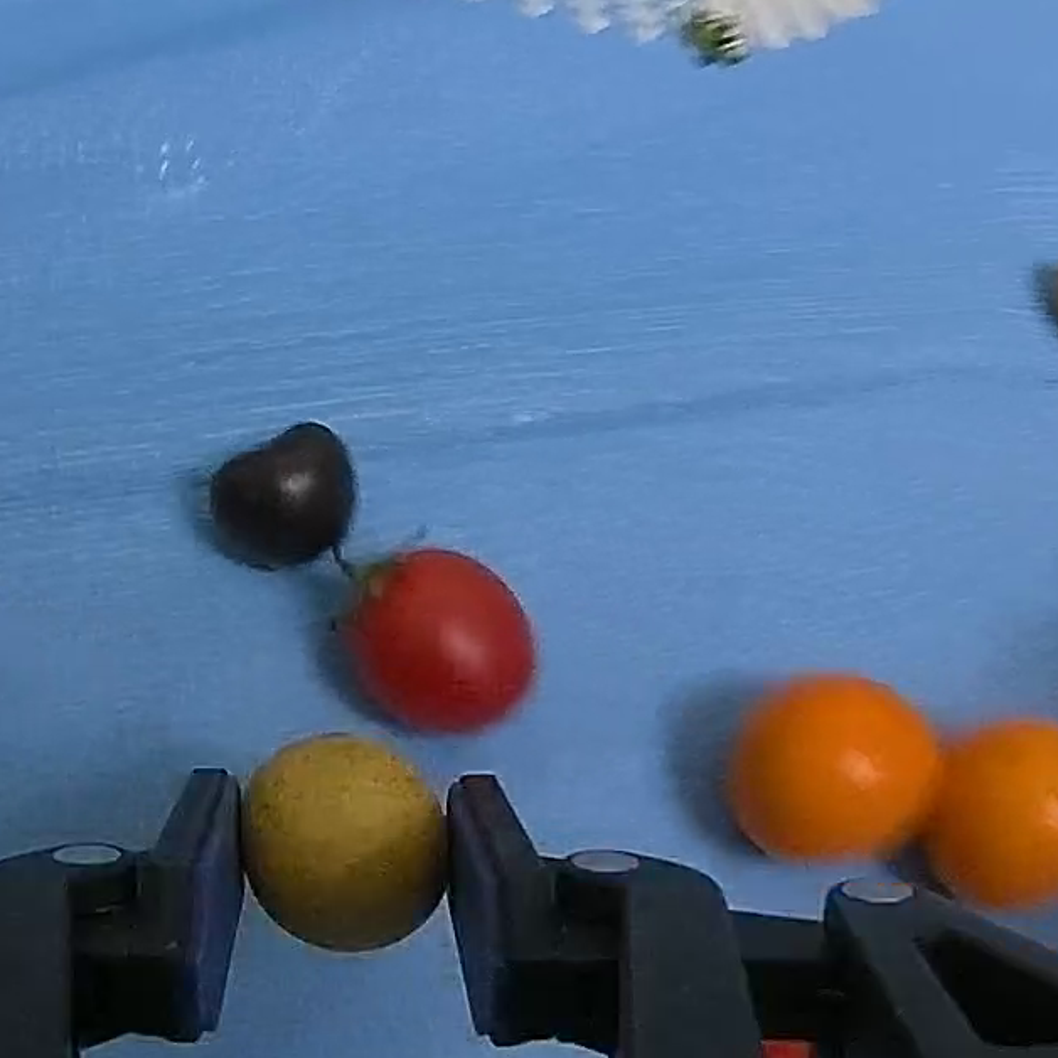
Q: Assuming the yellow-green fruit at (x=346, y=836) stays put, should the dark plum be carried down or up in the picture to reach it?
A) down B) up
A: A) down
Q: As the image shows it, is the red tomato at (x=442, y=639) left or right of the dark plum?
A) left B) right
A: B) right
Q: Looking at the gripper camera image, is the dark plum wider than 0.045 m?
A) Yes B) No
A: B) No
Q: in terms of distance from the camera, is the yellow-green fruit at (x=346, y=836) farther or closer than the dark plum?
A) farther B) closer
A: B) closer
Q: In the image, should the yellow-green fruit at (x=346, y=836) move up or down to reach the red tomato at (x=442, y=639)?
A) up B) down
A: A) up
